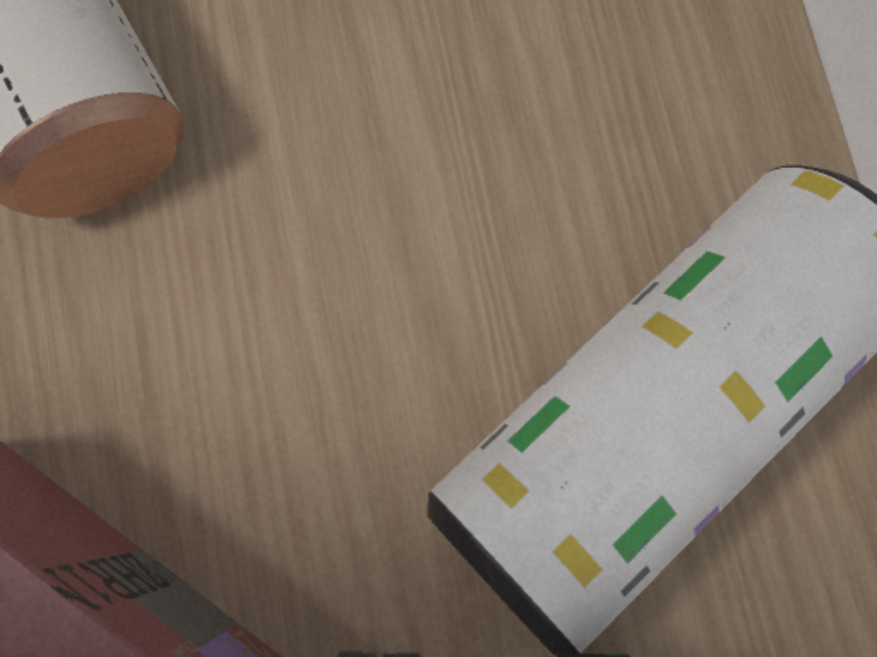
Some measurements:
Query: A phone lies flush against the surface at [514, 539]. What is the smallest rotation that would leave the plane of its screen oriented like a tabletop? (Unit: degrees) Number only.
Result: 12
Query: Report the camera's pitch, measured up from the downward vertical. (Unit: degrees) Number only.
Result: 11
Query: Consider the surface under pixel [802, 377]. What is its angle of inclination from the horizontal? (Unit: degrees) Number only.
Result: 32
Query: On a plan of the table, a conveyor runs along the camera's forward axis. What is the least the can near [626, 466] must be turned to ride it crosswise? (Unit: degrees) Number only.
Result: 43
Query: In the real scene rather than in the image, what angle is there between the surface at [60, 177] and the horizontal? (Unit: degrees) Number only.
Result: 90
